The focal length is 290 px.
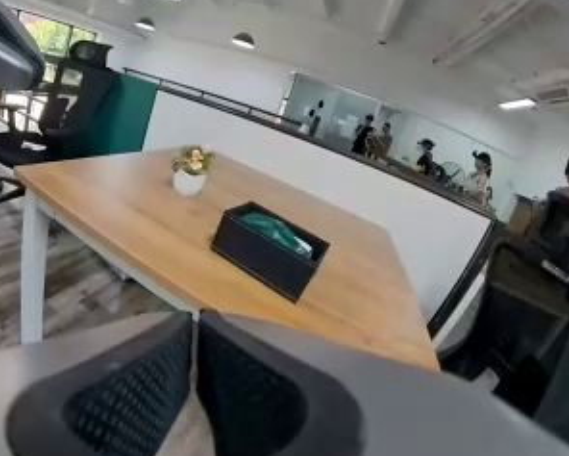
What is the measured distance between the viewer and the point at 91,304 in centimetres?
117.0

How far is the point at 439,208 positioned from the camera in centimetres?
133.2

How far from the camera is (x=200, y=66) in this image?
5984mm

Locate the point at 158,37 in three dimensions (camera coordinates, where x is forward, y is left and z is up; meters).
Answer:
(5.677, 2.934, 4.680)

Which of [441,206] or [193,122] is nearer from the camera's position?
[441,206]

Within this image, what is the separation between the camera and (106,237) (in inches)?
18.41

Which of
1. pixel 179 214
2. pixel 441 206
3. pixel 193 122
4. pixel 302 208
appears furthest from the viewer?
pixel 193 122

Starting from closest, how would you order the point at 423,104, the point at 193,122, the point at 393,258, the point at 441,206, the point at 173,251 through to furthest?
the point at 173,251 < the point at 393,258 < the point at 441,206 < the point at 193,122 < the point at 423,104

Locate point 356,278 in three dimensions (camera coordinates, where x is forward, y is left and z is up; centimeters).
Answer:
(78.7, -18.8, -13.1)

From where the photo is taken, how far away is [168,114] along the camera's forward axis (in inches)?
57.46

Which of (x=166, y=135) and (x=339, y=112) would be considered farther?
(x=339, y=112)

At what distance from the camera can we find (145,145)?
1541 mm

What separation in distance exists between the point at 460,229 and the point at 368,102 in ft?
17.587

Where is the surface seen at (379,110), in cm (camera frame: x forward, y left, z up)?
(592.5, -210.3, 238.9)

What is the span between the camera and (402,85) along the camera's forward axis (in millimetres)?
5636

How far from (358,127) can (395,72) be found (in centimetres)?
140.1

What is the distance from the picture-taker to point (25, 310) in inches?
26.48

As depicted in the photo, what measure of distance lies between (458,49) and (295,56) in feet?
10.784

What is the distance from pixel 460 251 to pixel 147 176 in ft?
4.583

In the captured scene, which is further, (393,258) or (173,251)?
(393,258)

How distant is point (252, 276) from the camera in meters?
0.583

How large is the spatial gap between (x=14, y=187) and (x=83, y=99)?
95.0cm

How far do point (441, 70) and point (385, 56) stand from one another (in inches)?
47.01
